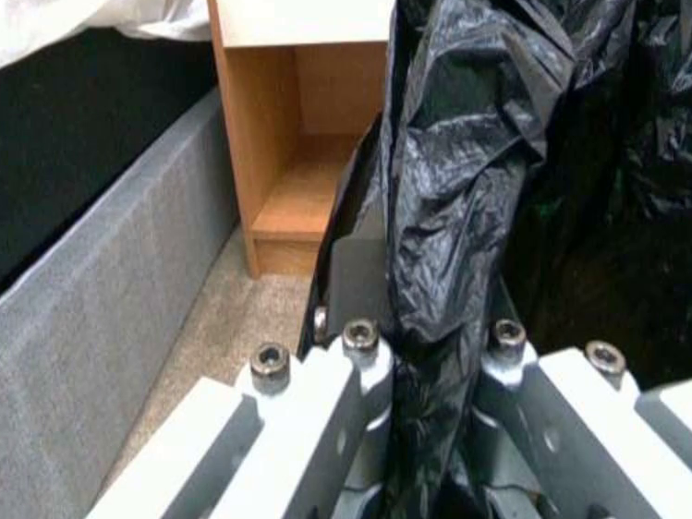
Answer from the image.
| point (129, 138) depth (from camera) (metres) | 0.563 |
| nearest to cam (point (4, 306)|point (212, 72)) | point (4, 306) |
| point (90, 278)-to-point (243, 173) depth gap (metres) | 0.199 |
